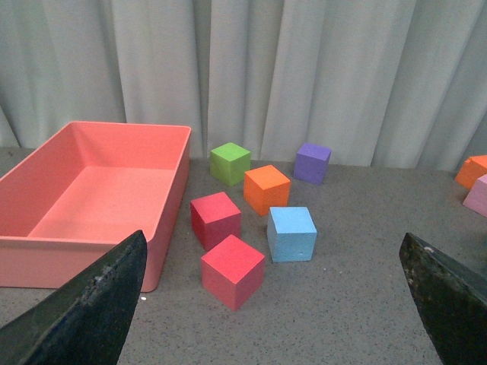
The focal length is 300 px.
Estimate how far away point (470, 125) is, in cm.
67.1
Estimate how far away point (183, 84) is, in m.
0.628
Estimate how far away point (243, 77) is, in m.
0.620
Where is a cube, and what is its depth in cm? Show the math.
Position in the image: (232, 268)
Endpoints: (211, 292), (253, 248)
Apparent size = √((253 − 211)² + (292 − 248)²) = 61 px
Physical size ≈ 8.1 cm
Distance = focal length × physical size / apparent size = 300 × 8.1 / 61 = 39.8 cm
